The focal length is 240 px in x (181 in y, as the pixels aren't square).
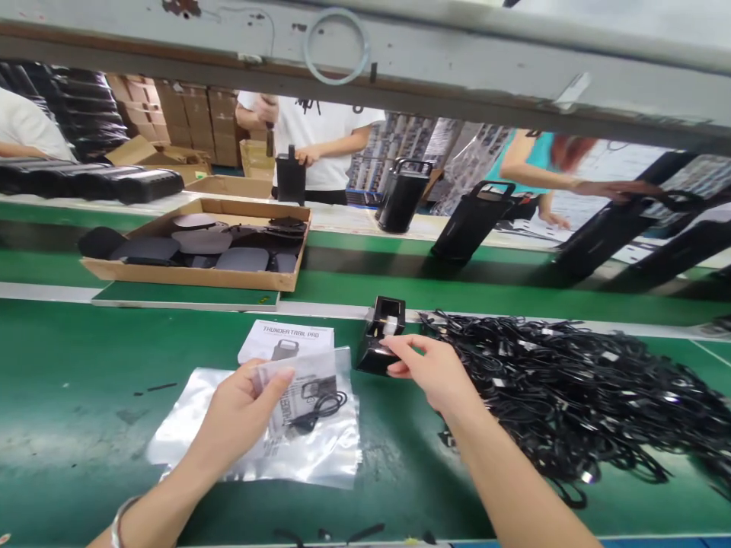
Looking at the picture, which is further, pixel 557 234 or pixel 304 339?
pixel 557 234

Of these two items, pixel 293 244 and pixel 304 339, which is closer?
pixel 304 339

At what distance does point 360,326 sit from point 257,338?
0.174 m

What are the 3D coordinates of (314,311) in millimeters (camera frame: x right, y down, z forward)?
(-96, 93, 438)

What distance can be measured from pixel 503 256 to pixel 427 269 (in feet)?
0.996

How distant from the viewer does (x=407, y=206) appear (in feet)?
2.552

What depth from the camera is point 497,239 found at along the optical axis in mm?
939

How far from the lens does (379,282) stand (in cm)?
90.6

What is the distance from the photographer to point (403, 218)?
2.679 feet

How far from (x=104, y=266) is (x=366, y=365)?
1.522 feet

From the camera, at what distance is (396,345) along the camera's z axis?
29.3cm

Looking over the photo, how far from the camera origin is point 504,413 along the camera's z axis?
32.3 centimetres

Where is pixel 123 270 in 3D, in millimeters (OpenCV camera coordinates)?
(-399, -8, 346)

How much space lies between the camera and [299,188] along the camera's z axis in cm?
81.9

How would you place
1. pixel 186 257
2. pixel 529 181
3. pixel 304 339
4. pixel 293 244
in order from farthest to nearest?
1. pixel 529 181
2. pixel 293 244
3. pixel 186 257
4. pixel 304 339

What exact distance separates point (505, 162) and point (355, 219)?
1.831 ft

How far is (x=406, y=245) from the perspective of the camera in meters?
0.910

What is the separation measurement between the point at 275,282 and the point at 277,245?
12.3 centimetres

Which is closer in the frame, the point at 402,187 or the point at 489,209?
the point at 489,209

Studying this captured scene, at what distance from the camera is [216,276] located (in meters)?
0.376

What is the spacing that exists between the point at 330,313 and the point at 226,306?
182mm

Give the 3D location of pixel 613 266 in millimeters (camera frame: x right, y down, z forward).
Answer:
(955, -39, 1050)

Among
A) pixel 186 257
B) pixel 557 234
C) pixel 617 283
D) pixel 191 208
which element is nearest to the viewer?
pixel 186 257
